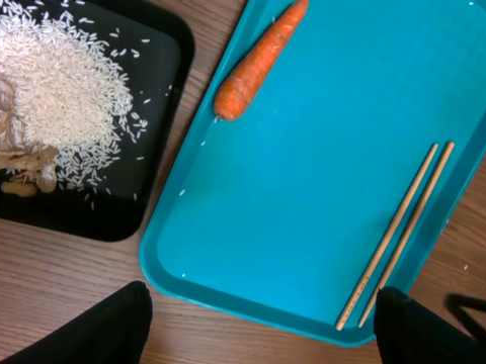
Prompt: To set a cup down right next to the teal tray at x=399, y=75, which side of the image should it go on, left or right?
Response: Right

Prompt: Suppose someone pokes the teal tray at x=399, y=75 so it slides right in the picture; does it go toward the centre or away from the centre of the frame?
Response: Away from the centre

